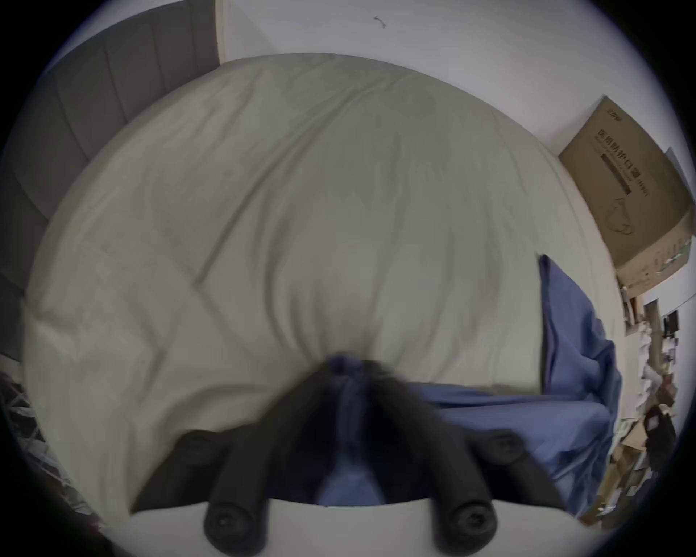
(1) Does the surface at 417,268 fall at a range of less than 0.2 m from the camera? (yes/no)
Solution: yes
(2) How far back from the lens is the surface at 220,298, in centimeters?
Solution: approximately 9.8 cm
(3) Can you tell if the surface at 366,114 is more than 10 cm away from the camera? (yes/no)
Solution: yes
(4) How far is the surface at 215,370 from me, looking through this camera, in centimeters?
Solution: approximately 8.4 cm
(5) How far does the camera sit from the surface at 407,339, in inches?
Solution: approximately 4.1 in
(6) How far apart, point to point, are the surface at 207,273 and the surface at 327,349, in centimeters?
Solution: approximately 8.1 cm
